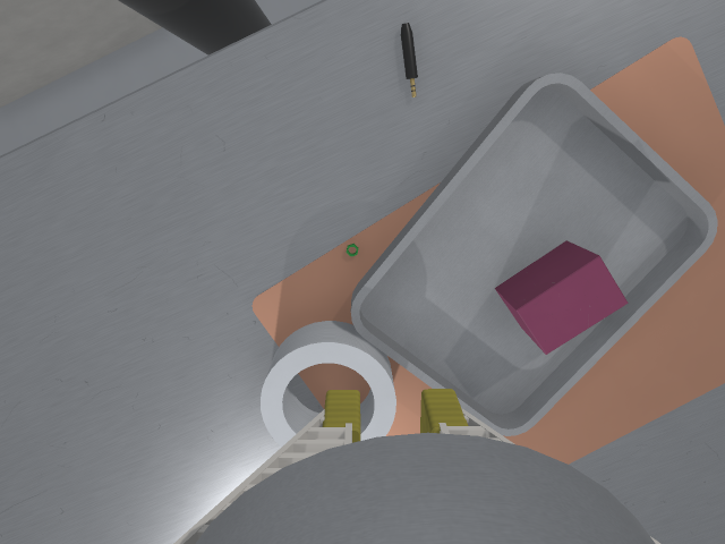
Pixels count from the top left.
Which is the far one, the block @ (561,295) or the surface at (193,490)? the surface at (193,490)
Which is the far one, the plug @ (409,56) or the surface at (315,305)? the surface at (315,305)
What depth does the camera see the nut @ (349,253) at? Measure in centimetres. 41.0 cm
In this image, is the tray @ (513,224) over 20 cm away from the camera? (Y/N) Y
